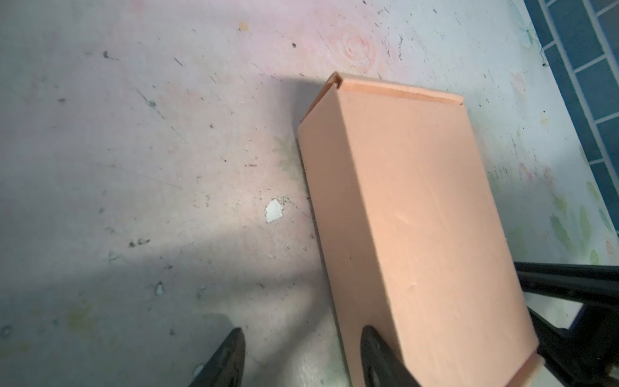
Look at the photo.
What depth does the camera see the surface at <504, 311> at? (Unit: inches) 4.8 in.
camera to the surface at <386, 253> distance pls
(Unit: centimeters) 9.2 cm.
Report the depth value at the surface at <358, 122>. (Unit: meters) 0.101 m.
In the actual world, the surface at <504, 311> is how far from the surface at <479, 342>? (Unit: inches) 1.3 in.
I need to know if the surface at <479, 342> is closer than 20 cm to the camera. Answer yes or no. Yes.
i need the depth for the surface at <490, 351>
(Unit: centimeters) 10.8 cm.
